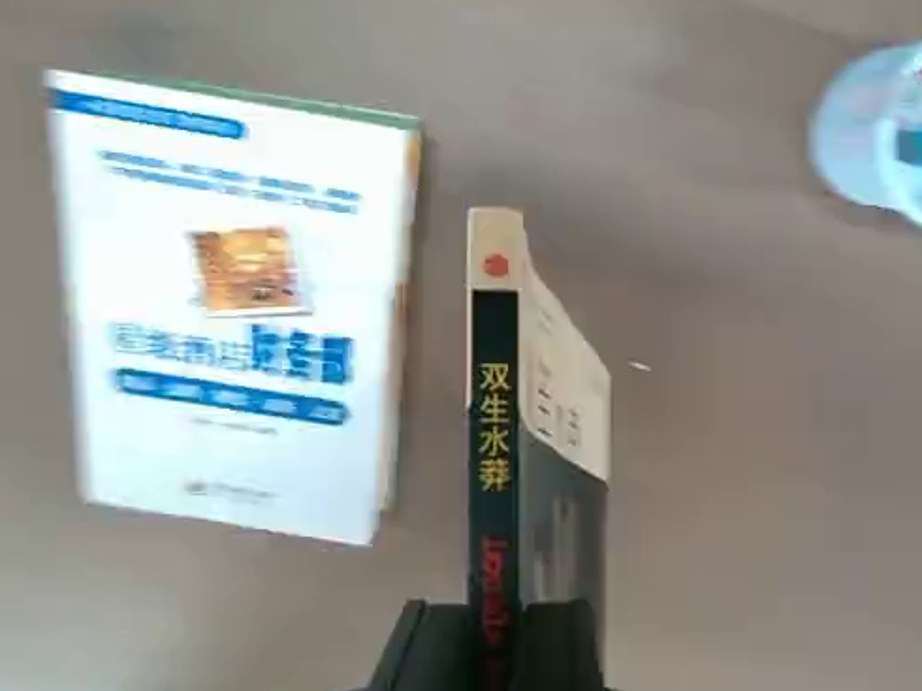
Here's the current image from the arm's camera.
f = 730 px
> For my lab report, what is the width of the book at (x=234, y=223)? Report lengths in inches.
7.1
